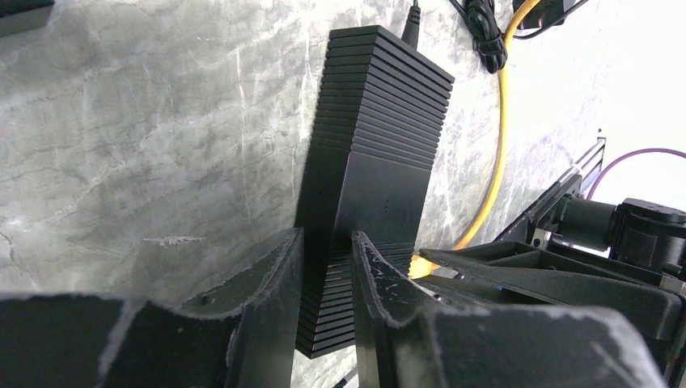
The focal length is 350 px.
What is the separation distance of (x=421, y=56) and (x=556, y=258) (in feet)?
0.501

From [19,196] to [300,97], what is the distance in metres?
0.099

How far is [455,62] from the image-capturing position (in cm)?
23.1

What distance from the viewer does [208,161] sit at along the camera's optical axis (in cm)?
12.6

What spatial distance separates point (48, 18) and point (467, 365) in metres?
0.121

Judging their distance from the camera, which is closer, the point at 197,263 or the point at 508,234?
the point at 197,263

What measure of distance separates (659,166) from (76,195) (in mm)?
817

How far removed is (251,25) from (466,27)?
16.3 centimetres

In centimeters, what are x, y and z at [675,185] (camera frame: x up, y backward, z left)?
(1.9, -60.1, -57.9)

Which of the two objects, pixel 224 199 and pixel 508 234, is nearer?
pixel 224 199

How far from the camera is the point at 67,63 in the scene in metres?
0.093

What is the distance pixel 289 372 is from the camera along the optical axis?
108mm

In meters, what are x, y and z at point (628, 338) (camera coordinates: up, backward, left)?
(-0.014, -0.033, -0.028)

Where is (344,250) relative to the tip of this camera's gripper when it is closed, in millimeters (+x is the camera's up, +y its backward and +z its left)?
(-6, 0, -7)

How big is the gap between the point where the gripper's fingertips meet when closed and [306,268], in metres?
0.017

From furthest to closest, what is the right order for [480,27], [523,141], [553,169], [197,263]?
[553,169]
[523,141]
[480,27]
[197,263]

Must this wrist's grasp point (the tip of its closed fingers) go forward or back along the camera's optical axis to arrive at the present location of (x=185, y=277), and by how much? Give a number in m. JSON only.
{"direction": "back", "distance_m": 0.020}

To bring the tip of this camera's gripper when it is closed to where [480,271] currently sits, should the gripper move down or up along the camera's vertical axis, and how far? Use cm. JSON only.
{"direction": "down", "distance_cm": 2.6}

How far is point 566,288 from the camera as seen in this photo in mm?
186

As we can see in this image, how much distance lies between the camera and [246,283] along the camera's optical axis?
0.087 metres

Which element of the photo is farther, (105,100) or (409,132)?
(409,132)

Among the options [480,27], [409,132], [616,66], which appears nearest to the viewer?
[409,132]

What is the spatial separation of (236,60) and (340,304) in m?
0.107

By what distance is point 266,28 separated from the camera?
0.132m

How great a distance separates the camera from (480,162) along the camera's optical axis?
11.41 inches

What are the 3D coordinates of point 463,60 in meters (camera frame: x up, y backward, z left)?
(0.093, -0.237, -0.083)

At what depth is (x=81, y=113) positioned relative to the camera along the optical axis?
3.84 inches
